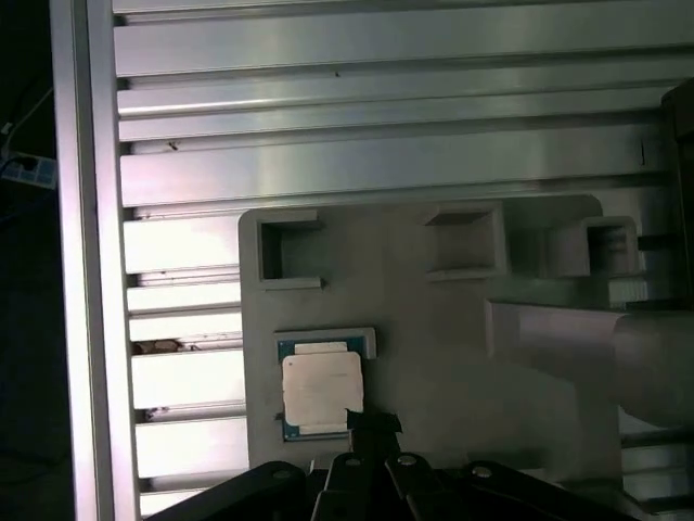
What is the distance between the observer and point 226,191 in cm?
25.7

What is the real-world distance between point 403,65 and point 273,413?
0.729ft

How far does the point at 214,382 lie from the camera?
0.25 metres

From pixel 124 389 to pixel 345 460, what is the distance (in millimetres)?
190

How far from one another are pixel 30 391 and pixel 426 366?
115.1 centimetres

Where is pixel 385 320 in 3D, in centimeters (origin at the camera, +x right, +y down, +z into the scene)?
(2.3, 3.1, 25.0)

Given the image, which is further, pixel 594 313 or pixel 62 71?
pixel 62 71

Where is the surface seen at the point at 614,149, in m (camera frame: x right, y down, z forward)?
(0.168, -0.073, 0.265)

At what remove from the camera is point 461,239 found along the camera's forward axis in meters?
0.25

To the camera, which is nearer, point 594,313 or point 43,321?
point 594,313

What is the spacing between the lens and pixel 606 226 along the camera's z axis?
0.22 metres

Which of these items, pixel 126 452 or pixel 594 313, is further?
pixel 126 452

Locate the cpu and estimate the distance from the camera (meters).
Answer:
(317, 394), 0.233 meters

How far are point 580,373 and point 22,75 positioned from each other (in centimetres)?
137.9

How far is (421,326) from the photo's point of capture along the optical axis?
0.25 m

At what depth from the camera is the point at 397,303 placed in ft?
0.82

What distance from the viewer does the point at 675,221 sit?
258mm

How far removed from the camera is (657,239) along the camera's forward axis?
0.26 metres
